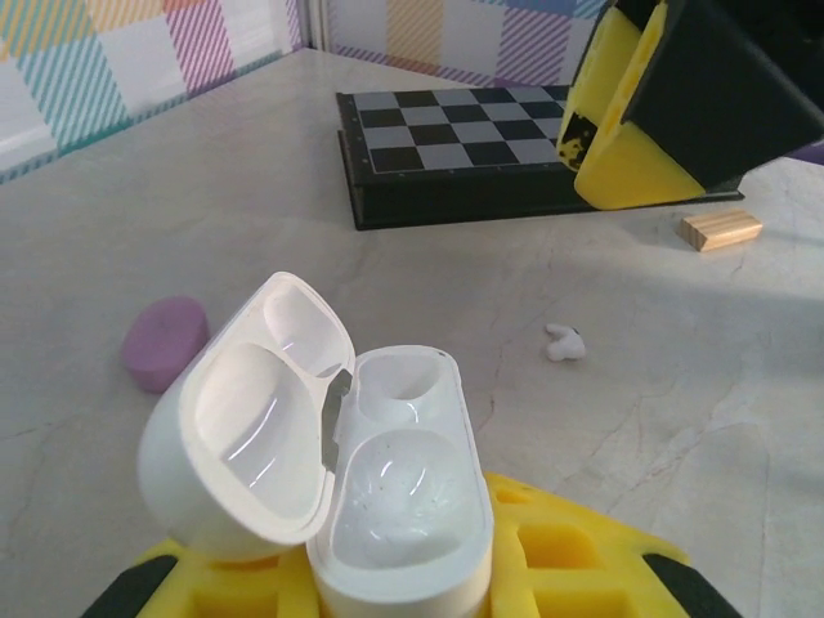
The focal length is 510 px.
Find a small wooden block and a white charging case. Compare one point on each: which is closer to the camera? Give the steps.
Small wooden block: at (713, 231), depth ≈ 39.9 cm
White charging case: at (285, 443), depth ≈ 6.3 cm
Comparison: 6.3 < 39.9
Closer: white charging case
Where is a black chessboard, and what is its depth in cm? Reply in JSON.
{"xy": [430, 155], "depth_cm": 41.6}
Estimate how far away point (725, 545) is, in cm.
23.6
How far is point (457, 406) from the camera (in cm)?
8.3
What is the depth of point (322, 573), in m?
0.055
